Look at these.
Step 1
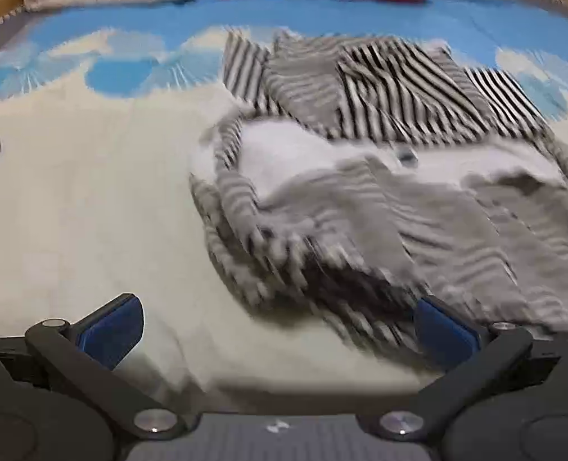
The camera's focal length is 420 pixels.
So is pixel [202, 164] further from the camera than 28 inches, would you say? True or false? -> False.
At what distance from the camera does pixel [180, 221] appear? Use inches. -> About 14.8 inches.
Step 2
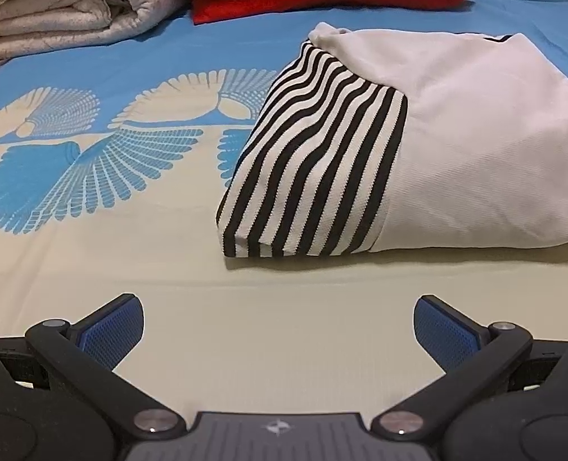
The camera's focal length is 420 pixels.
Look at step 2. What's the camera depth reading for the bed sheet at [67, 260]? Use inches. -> About 12.4 inches.
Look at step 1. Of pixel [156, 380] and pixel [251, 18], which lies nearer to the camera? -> Pixel [156, 380].
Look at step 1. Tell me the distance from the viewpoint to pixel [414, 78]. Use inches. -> About 20.5 inches.
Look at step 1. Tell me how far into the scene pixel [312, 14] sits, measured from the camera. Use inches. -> About 33.5 inches.
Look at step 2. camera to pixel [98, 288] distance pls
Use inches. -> About 11.5 inches.
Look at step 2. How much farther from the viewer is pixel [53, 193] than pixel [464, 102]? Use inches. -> About 4.1 inches.
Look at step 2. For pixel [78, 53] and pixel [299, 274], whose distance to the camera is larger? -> Pixel [78, 53].
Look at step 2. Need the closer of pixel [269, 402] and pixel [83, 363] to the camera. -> Pixel [83, 363].
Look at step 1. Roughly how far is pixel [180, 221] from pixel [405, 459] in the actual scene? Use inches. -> About 13.6 inches.
